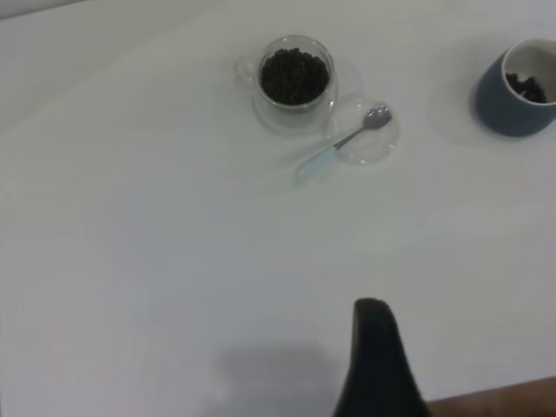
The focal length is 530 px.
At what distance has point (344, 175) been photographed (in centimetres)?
62.8

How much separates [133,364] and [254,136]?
29.5 centimetres

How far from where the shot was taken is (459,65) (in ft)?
2.141

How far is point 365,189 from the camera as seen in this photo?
0.622 m

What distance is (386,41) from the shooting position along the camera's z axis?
2.184 ft

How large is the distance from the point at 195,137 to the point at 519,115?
366 mm

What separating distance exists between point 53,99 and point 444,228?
499 millimetres

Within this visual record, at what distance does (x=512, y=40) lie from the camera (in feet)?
2.156

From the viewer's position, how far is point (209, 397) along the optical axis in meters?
0.576

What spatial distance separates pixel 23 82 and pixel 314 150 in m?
0.376

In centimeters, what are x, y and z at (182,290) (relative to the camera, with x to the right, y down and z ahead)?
(-11.6, 8.6, 60.5)

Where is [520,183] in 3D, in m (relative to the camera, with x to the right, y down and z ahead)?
(0.271, -0.036, 0.615)

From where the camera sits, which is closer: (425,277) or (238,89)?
(425,277)

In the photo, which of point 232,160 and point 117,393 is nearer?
point 117,393

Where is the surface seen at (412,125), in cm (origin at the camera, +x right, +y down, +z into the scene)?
(15.3, -10.7, 63.8)

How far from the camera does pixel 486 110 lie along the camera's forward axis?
23.81 inches

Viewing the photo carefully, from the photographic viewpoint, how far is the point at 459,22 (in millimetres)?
666

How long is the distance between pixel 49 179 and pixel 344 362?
407 millimetres

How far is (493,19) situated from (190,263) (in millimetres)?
476

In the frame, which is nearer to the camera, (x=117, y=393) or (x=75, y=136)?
(x=117, y=393)

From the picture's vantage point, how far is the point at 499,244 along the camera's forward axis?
599 millimetres
